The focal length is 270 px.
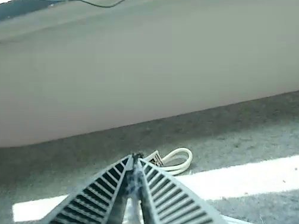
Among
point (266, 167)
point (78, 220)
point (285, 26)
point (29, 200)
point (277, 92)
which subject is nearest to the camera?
point (78, 220)

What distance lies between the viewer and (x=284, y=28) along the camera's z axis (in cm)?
48.8

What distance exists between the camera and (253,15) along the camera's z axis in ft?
1.556

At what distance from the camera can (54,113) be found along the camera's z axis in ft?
1.835

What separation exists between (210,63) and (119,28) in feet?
0.598

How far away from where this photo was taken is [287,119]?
476mm

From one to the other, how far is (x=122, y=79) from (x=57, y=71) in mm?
123

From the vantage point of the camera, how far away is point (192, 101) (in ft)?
1.823

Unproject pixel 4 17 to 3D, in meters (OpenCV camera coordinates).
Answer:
(-0.231, -0.151, 0.431)

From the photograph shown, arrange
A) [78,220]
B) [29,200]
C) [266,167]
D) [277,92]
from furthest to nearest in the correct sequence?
[277,92]
[29,200]
[266,167]
[78,220]

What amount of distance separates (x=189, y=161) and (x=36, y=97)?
331mm

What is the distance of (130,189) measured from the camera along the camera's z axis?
12.0cm

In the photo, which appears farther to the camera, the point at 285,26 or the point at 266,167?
the point at 285,26

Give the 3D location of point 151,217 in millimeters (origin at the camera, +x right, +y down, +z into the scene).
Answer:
(1, 38, 95)

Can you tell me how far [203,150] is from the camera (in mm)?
450

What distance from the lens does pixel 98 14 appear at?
465 millimetres

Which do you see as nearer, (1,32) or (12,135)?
(1,32)

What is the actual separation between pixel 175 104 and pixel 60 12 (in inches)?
10.75

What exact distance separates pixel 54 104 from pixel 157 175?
481 millimetres

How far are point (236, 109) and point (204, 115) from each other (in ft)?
0.210

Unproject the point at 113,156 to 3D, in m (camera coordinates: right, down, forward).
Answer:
(-0.067, 0.081, 0.490)

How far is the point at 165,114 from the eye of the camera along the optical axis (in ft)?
1.866

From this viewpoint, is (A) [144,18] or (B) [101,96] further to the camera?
(B) [101,96]
